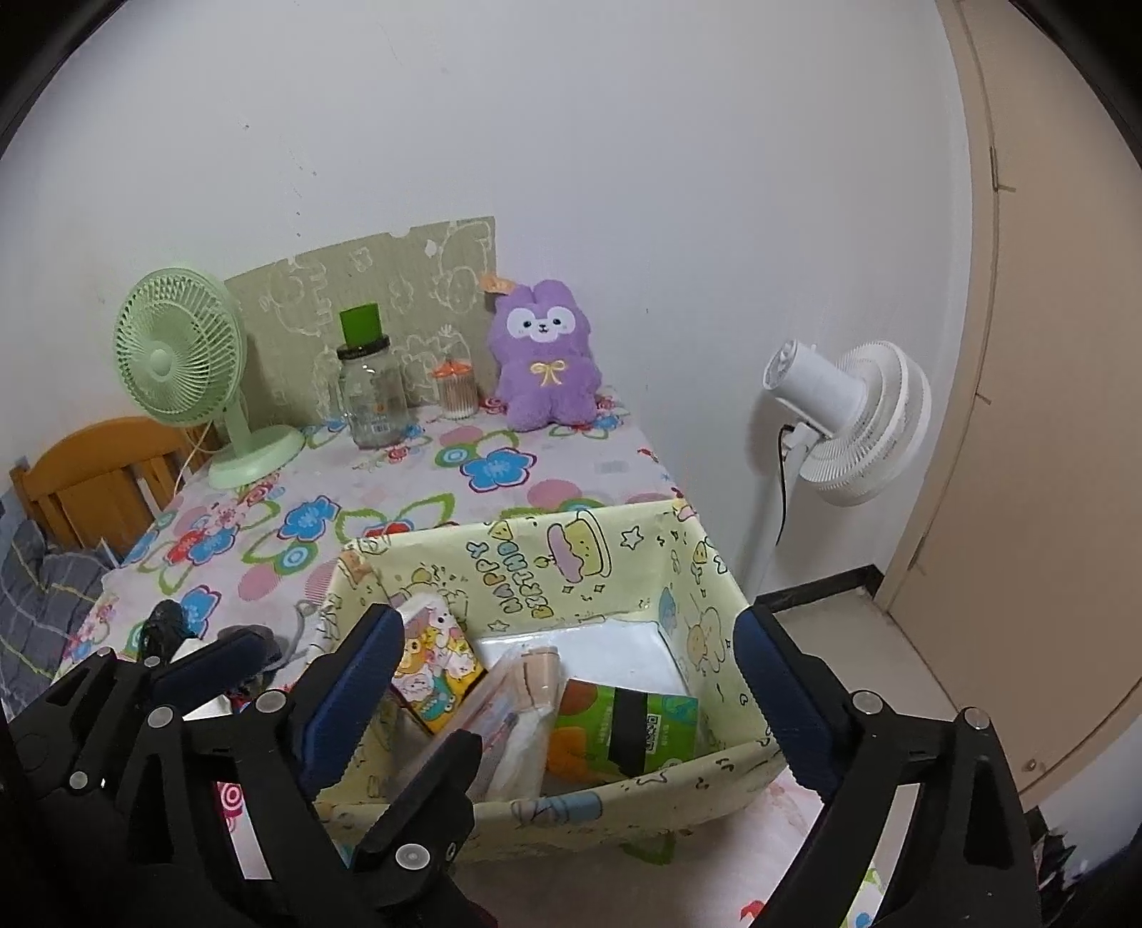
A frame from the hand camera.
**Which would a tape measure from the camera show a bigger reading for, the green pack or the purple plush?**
the purple plush

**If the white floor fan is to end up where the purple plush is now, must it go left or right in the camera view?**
left

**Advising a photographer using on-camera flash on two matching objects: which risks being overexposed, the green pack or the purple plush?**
the green pack

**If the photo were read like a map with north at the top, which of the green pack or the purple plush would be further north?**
the purple plush

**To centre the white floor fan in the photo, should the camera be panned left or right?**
right

